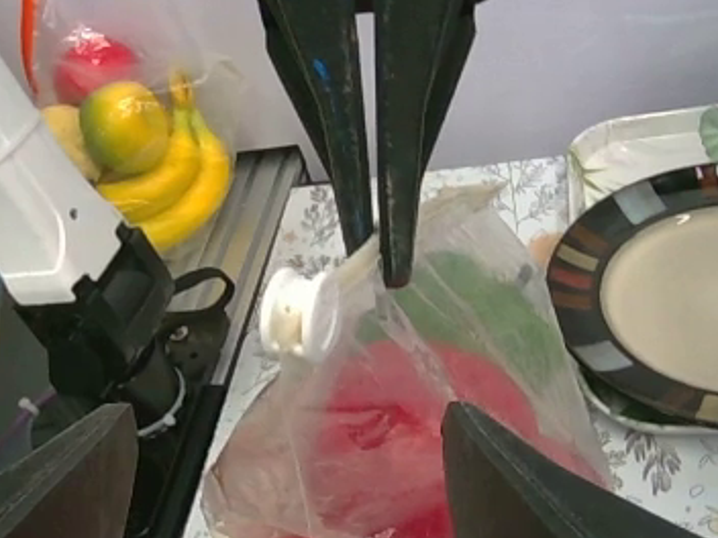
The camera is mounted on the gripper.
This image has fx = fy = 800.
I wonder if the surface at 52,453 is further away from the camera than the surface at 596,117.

No

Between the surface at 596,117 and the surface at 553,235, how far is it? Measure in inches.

5.7 inches

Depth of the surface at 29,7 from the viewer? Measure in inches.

27.1 inches

